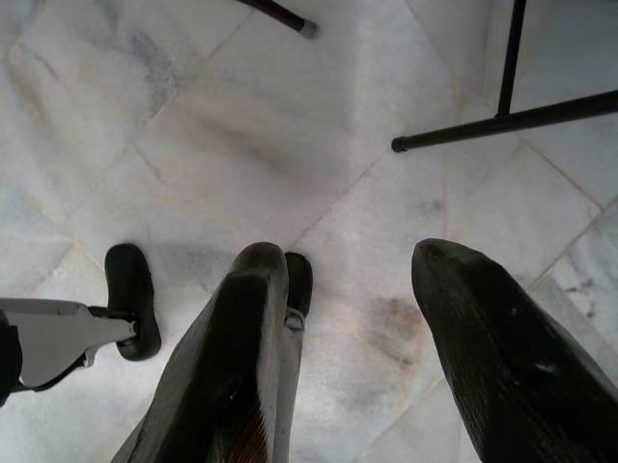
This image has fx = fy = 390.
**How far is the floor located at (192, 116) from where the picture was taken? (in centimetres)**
65.6cm

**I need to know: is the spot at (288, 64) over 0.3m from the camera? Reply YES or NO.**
YES

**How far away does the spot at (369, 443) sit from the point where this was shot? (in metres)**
0.647m

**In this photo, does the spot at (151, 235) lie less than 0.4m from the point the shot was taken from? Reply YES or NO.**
NO

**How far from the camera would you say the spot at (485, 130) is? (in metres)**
0.472m

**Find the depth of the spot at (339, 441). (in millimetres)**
650mm

